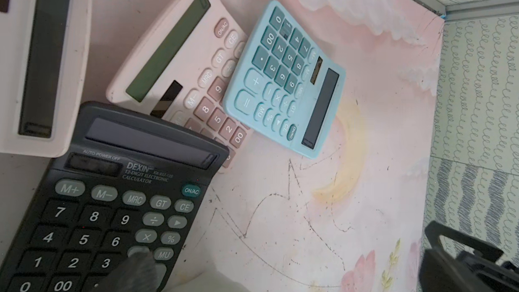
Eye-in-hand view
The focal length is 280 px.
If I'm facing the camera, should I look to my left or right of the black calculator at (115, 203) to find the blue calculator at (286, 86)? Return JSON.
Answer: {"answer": "left"}
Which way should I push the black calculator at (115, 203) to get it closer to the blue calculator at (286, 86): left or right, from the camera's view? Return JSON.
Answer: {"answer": "right"}
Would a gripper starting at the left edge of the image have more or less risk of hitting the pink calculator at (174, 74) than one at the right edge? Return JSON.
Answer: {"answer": "more"}
